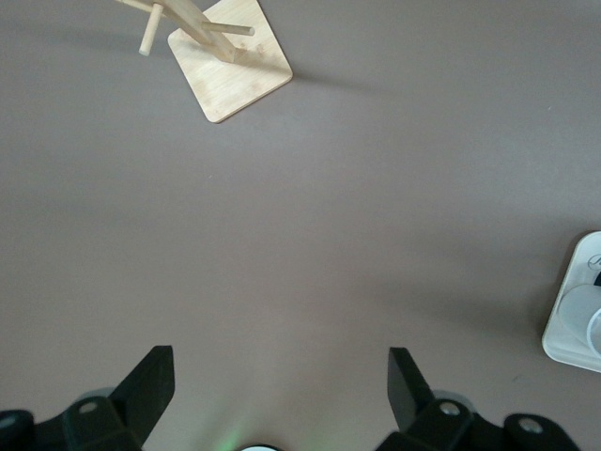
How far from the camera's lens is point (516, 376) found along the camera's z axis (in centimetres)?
61.3

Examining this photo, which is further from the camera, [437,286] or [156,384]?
[437,286]

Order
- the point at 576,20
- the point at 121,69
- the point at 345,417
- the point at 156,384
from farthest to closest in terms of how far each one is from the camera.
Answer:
1. the point at 345,417
2. the point at 121,69
3. the point at 576,20
4. the point at 156,384

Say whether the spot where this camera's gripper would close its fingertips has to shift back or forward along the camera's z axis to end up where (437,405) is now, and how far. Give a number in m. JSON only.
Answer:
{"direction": "back", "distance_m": 0.056}

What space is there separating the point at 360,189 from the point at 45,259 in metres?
0.619

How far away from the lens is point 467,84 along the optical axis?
554 millimetres

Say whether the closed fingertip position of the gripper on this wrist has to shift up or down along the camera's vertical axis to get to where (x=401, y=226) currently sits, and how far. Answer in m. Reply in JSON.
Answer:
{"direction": "up", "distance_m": 0.066}

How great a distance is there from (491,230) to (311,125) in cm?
33.8

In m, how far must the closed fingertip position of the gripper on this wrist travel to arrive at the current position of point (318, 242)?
0.464

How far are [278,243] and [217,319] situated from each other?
0.616 ft

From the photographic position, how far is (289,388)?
675 mm

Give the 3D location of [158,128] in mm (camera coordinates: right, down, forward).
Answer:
(-254, -177, 633)

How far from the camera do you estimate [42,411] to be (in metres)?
0.762

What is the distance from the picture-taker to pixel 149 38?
380mm

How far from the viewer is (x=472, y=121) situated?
56.2cm

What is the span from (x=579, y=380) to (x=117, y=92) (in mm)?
926

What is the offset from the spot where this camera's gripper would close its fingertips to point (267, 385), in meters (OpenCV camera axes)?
(-0.058, 0.231, 0.517)

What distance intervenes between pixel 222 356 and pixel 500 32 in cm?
71.0

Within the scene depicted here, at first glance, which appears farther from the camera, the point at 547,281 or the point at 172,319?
the point at 172,319

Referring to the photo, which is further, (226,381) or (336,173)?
(226,381)

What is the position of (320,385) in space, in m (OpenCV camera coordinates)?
(0.032, 0.287, 0.666)

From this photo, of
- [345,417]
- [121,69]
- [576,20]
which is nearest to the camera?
[576,20]

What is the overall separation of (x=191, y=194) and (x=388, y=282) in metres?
0.375

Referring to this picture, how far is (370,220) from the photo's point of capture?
1.991 feet

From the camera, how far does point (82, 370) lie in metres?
0.733

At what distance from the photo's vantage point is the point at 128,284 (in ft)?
2.256

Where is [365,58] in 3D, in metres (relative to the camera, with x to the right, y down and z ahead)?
(0.098, -0.268, 0.569)
